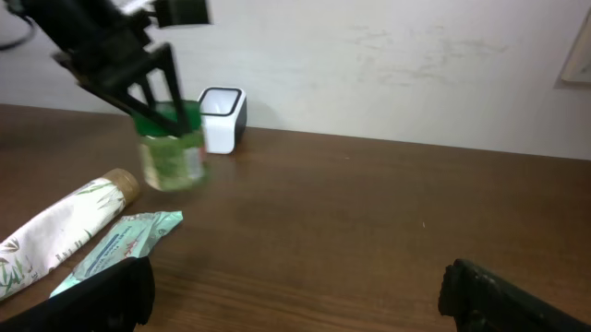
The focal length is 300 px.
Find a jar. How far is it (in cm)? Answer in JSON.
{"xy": [173, 155], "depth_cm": 29.5}
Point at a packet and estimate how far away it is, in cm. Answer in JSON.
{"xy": [136, 231], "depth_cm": 30.2}
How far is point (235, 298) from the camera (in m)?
0.283
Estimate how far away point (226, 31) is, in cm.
57.2
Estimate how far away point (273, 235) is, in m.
0.359
